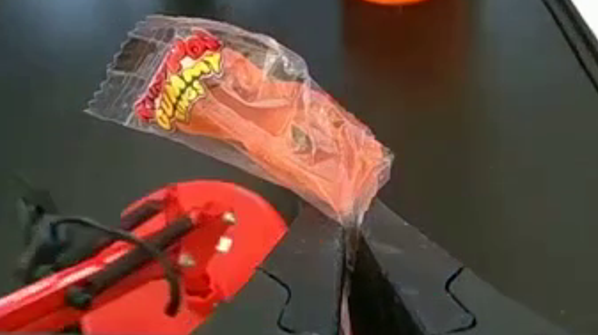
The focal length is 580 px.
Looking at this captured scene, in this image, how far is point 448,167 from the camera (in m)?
0.419

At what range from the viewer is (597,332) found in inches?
13.63

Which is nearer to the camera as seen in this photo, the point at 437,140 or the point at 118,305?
the point at 118,305

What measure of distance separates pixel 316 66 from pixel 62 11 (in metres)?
0.295

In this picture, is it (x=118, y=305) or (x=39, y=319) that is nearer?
(x=39, y=319)

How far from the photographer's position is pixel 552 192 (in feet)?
1.305

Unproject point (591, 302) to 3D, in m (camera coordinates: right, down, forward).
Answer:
(0.173, 0.079, 0.356)

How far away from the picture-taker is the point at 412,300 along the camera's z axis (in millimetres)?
68

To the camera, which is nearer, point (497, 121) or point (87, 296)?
point (87, 296)

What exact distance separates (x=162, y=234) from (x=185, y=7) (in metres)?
0.346

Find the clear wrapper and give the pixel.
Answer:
(350, 194)

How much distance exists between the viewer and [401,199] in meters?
0.410

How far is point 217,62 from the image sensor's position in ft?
0.377

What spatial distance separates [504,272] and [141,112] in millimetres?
311

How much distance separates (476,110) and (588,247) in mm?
124

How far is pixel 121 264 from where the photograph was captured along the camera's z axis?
0.260 meters

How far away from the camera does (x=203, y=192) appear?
15.96 inches

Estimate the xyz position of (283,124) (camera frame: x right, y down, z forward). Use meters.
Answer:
(-0.003, -0.008, 0.111)
